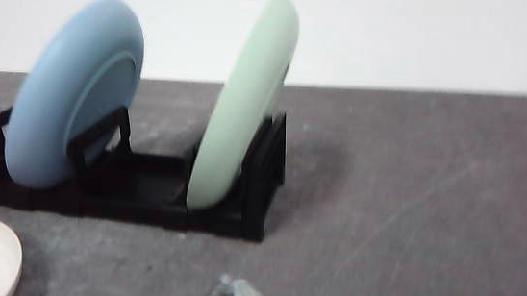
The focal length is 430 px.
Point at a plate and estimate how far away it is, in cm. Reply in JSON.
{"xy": [85, 76], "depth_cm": 34.8}
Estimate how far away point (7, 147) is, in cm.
34.3
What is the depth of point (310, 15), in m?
0.701
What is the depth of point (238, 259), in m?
0.358
